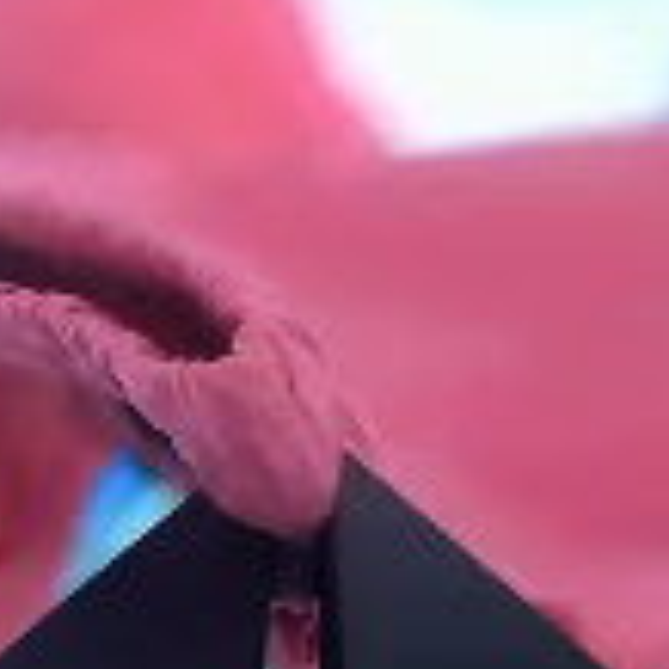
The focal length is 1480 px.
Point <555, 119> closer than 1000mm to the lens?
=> yes
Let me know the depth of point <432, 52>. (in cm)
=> 63cm
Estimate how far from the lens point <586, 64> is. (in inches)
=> 28in
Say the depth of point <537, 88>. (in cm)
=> 67cm
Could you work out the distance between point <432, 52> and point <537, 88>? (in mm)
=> 62mm
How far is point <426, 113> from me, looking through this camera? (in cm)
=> 62cm
